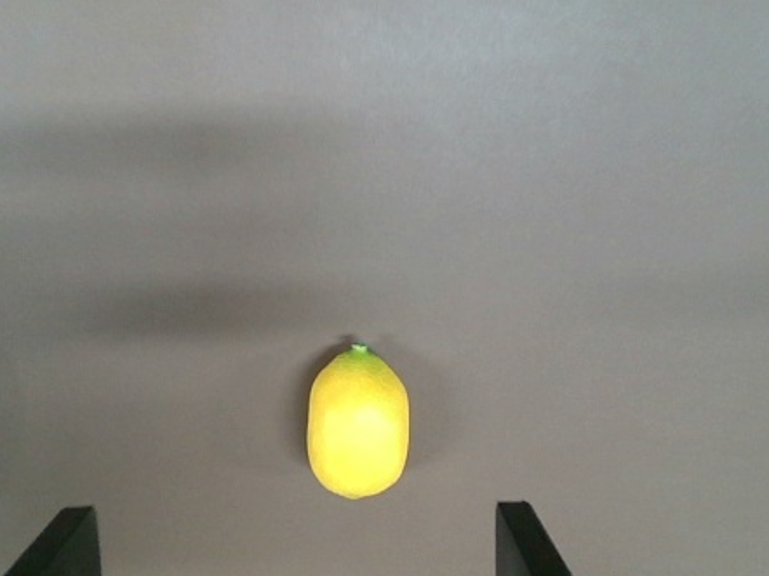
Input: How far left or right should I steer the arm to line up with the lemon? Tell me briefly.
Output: 0.021 meters to the right or so.
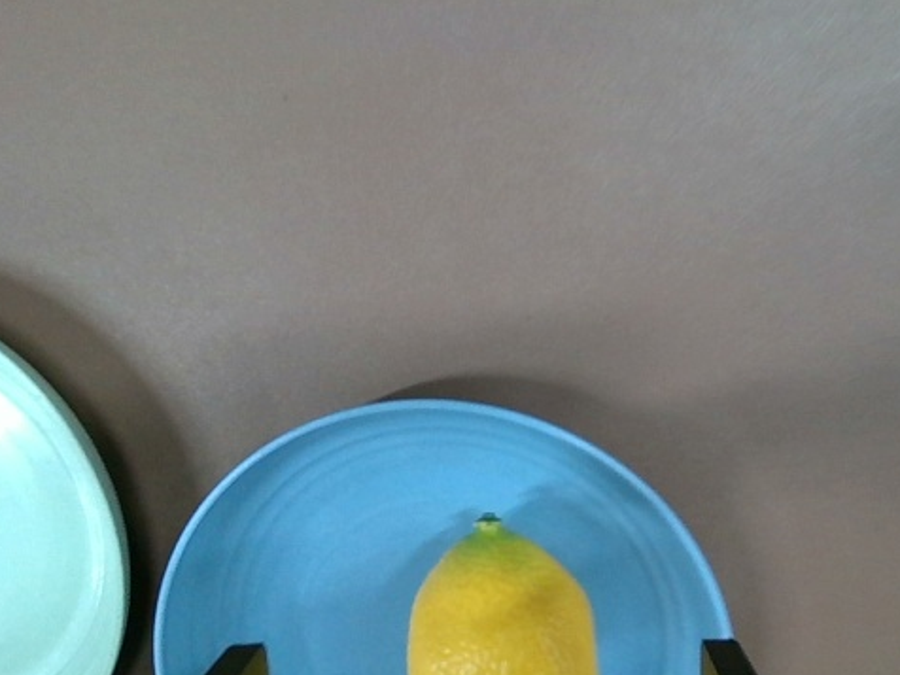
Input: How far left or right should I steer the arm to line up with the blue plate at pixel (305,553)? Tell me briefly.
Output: 0.067 meters to the left or so.
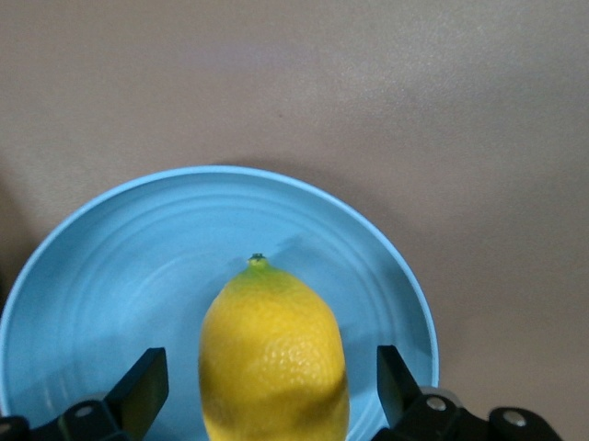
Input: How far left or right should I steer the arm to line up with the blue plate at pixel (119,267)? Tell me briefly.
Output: 0.069 meters to the left or so.
